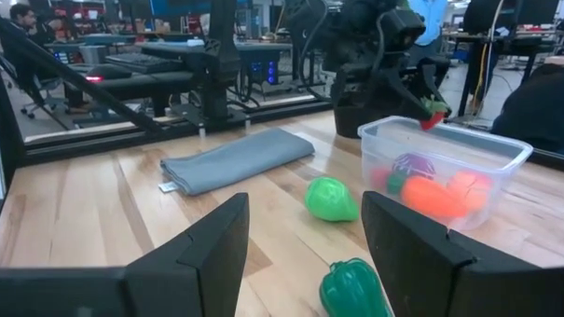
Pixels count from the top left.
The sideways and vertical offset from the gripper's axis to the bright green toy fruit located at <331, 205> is 5 centimetres to the right and 12 centimetres down.
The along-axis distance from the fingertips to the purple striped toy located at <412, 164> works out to 23 centimetres.
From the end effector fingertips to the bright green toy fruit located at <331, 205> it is 23 centimetres.
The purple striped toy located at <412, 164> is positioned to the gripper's right.
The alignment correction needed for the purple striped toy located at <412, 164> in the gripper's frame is 14 centimetres to the right and 8 centimetres down.
